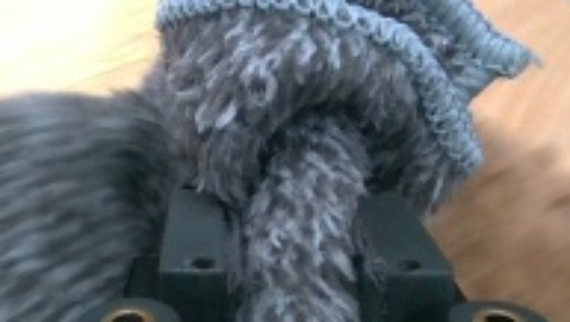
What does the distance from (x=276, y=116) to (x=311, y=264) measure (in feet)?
0.079

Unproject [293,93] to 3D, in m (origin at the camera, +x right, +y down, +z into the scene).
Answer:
(0.001, -0.010, 0.100)

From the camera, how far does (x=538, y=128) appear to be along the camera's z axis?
0.352 m

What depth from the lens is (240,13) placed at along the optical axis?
103mm

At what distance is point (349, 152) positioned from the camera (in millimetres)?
105

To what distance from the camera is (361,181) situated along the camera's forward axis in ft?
0.344

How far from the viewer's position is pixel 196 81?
10.1 centimetres

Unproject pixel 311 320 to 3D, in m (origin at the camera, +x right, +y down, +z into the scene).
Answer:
(0.003, 0.021, 0.083)

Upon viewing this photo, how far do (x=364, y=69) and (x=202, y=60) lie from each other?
0.083ft

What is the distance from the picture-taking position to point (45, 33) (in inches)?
12.95

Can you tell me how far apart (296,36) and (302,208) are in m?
0.026

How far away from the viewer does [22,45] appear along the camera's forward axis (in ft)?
1.048

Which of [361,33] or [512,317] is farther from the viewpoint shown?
[361,33]

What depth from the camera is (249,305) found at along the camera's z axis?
0.087 m

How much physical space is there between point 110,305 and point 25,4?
308 mm

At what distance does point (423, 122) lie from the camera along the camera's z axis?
0.117 metres

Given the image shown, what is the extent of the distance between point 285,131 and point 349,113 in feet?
0.039

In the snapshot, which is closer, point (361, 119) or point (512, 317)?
point (512, 317)

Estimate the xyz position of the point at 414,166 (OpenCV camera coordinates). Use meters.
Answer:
(0.024, 0.001, 0.120)

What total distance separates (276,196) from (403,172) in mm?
34
